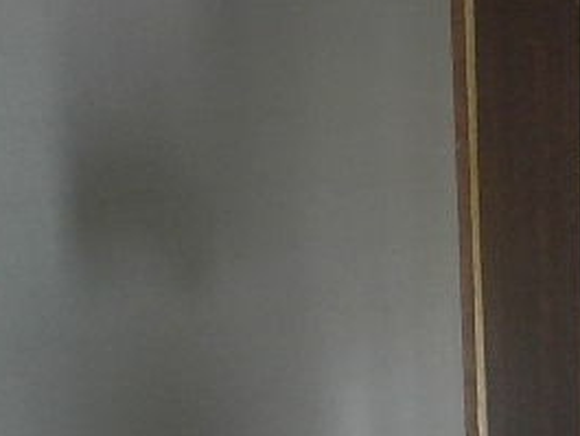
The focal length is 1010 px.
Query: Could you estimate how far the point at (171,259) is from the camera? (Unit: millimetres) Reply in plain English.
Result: The point at (171,259) is at a depth of 290 mm.
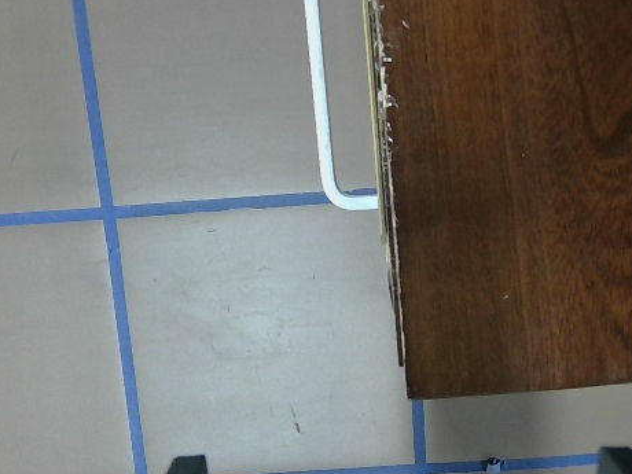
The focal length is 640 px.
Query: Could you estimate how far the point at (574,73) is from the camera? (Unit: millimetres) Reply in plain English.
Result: The point at (574,73) is at a depth of 283 mm.
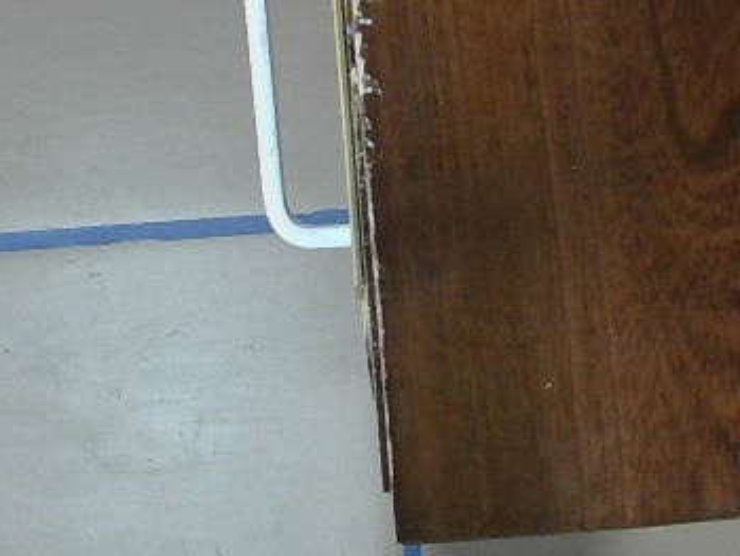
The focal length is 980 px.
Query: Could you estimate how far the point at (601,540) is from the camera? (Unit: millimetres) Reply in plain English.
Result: The point at (601,540) is at a depth of 547 mm.
